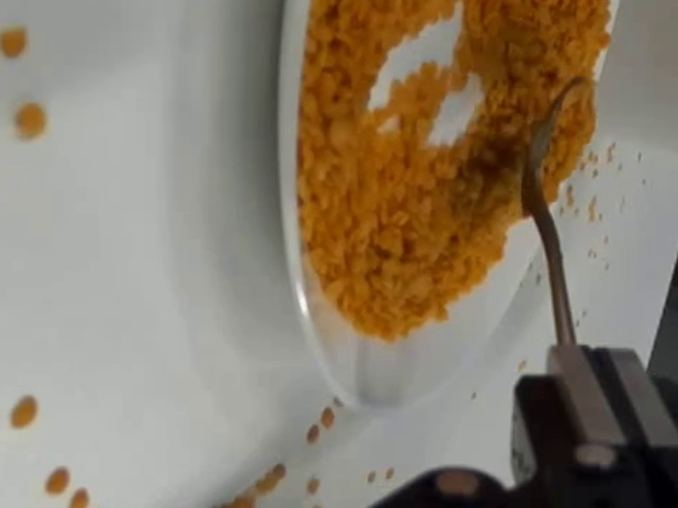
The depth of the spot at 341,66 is 6.7 inches.
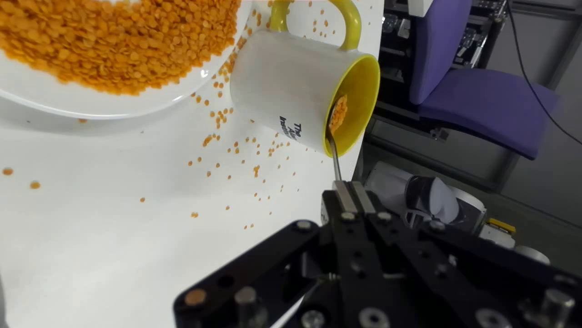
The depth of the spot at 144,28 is 6.8 inches.
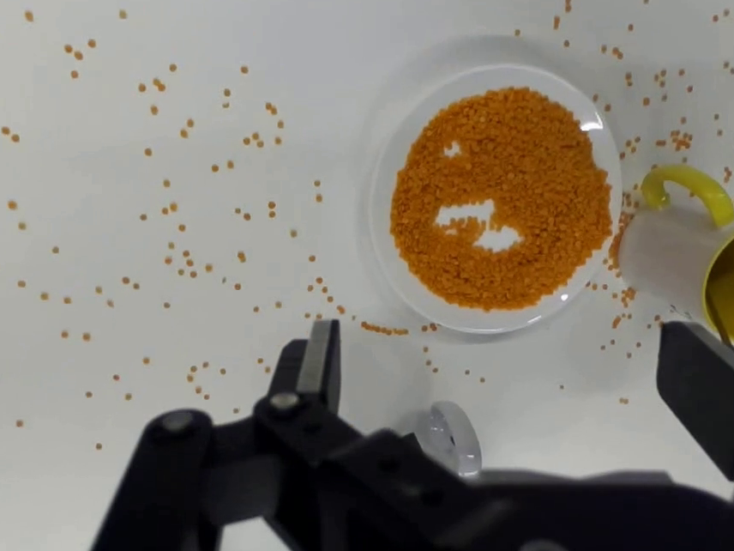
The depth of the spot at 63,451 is 16.1 inches.
